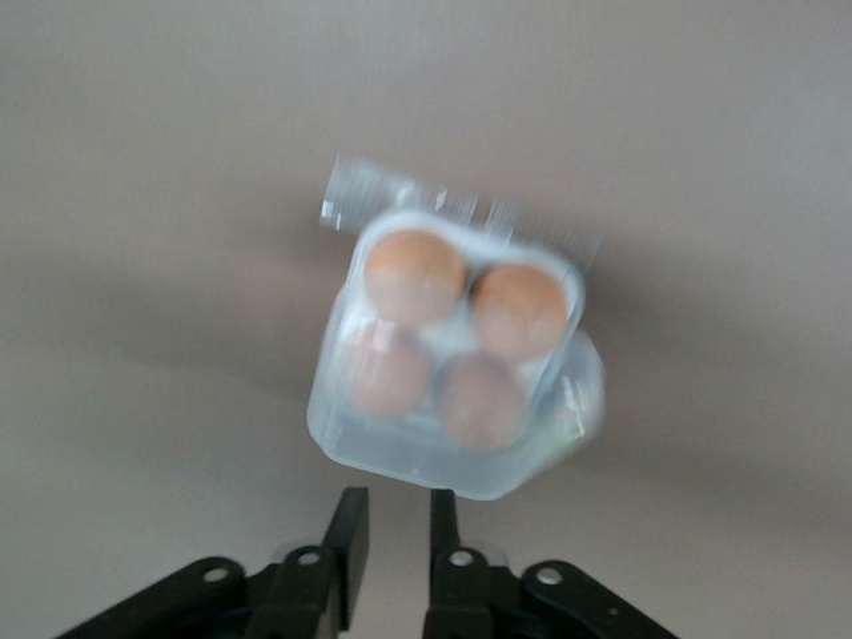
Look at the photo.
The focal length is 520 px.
**Question:** How far away from the viewer does the orange-brown egg @ (x=483, y=398) sit?
**Answer:** Close to 0.23 m.

**Question:** Does the orange-brown egg @ (x=483, y=398) surpass 0.053 m in width?
**Answer:** no

